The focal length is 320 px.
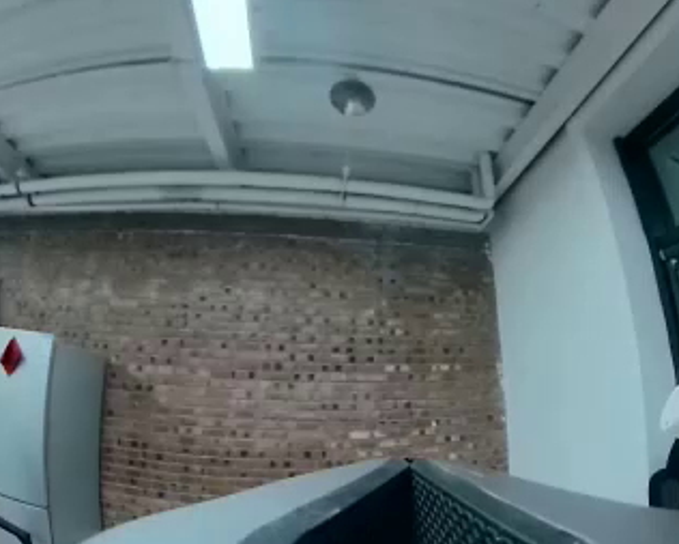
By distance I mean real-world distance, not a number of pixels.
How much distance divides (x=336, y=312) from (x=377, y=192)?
781 millimetres

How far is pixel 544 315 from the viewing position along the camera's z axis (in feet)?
5.089

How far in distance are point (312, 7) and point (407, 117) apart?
81.4 cm

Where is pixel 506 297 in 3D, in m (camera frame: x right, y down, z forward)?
(1.123, 0.164, 2.000)

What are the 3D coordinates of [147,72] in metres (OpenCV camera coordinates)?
(-1.066, -1.079, 1.557)

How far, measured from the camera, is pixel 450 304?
6.880 feet

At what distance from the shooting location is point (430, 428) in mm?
1791

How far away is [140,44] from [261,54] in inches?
24.15

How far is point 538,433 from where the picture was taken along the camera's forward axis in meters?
1.477

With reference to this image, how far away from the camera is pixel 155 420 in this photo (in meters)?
1.750

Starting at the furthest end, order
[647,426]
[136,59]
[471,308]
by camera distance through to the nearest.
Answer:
[471,308] > [136,59] > [647,426]

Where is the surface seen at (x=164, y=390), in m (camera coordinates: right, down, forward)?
(-1.071, 0.682, 1.814)

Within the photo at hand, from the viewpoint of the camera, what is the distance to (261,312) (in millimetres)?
2013

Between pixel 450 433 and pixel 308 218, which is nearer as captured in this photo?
pixel 450 433

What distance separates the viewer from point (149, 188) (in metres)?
1.957

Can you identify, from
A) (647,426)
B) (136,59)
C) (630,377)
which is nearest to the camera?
(647,426)

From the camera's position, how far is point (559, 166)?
1500 millimetres

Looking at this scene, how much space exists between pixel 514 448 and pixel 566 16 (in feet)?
7.963

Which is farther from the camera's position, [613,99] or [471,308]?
[471,308]

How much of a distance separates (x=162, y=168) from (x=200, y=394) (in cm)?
154.8

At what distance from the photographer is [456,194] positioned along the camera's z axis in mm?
1893

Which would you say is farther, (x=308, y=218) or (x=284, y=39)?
(x=308, y=218)

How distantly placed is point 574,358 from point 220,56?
202.7 centimetres
